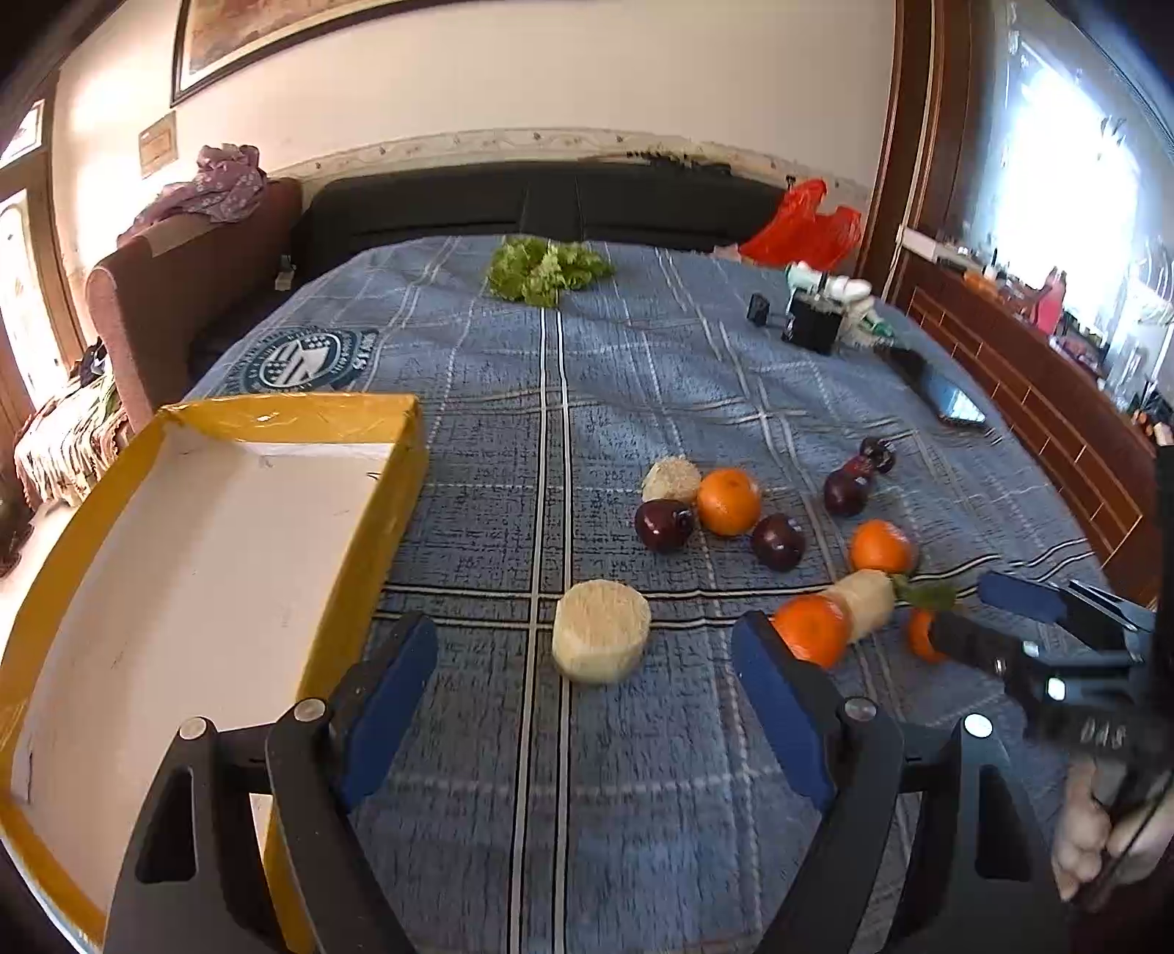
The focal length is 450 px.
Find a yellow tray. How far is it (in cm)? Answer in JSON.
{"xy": [213, 581], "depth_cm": 17.4}
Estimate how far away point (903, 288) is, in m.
1.07
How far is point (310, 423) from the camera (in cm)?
23.8
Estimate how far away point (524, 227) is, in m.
1.27
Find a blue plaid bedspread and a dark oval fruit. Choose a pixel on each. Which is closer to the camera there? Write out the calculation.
Blue plaid bedspread: pixel (544, 813), depth: about 12.8 cm
Dark oval fruit: pixel (666, 525), depth: about 20.5 cm
Compare the depths: 12.8 < 20.5
Closer to the camera: blue plaid bedspread
